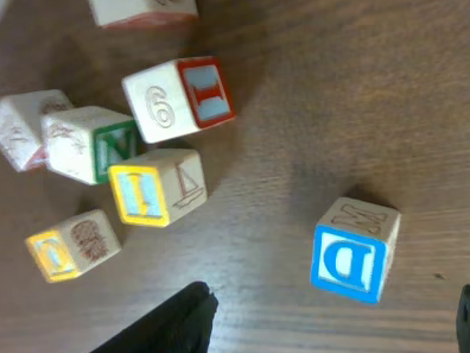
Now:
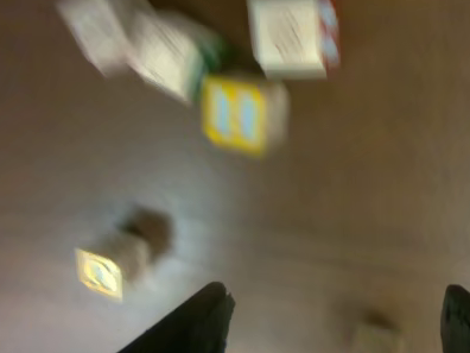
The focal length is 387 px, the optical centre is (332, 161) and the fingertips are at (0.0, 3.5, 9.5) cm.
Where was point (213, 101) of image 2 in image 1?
[119, 190]
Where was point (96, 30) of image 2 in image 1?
[14, 140]
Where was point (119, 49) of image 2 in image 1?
[35, 152]
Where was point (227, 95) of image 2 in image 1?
[130, 180]
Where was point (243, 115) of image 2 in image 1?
[149, 196]
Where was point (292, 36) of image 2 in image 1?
[166, 110]
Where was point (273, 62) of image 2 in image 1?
[157, 136]
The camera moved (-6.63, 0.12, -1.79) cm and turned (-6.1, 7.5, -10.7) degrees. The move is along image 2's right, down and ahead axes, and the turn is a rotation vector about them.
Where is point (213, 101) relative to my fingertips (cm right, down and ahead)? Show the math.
In image 1: (119, 190)
Lens distortion: small
With the camera's turn undone = (119, 190) rotated by (6.1, -7.5, 10.7) degrees = (49, 101)
Shift in x = 49 - 213 = -164 px
Pixels from centre = 49 - 332 = -283 px
Depth = (focal length * move right - pixels from centre * move ahead) / shift = (387 * (-6.63) - (-283) * (-1.79)) / (-164) = (-2565.81 - 506.57) / (-164) = -3072.38 / (-164) = 18.7 cm
Right of the camera = (x - centre x) * depth / focal length = (213 - 332) * 18.7 / 387 = -5.8 cm
Down from the camera = (y - centre y) * depth / focal length = (101 - 161) * 18.7 / 387 = -2.9 cm
Offset = (right, down, depth) - fingertips = (-5.8, -2.9, 18.7) - (0.0, 3.5, 9.5) = (-5.8, -6.4, 9.2) cm
Between the fingers? no
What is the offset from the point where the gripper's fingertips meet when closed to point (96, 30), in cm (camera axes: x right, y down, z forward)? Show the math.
In image 1: (14, 140)
Lens distortion: small
With the camera's turn undone = (14, 140) rotated by (6.1, -7.5, 10.7) degrees = (-74, 20)
Shift in x = -74 - 96 = -170 px
Pixels from centre = -74 - 332 = -406 px
Depth = (focal length * move right - pixels from centre * move ahead) / shift = (387 * (-6.63) - (-406) * (-1.79)) / (-170) = (-2565.81 - 726.74) / (-170) = -3292.55 / (-170) = 19.4 cm
Right of the camera ~ -12.0 cm
Down from the camera ~ -6.7 cm
Offset = (right, down, depth) - fingertips = (-12.0, -6.7, 19.4) - (0.0, 3.5, 9.5) = (-12.0, -10.2, 9.9) cm
Between the fingers? no
